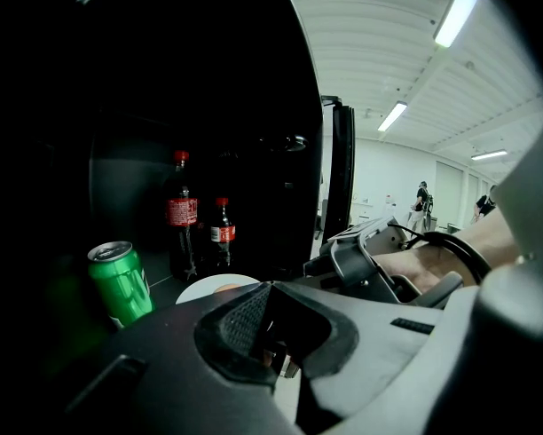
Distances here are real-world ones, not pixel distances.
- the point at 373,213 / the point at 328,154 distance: 2.14 metres
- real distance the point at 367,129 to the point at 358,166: 1.12 metres
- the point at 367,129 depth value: 2.89 metres
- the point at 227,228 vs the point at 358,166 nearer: the point at 227,228
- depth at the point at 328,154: 3.61 metres
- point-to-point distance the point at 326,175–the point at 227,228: 4.00 metres
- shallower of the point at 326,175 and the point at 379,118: the point at 379,118
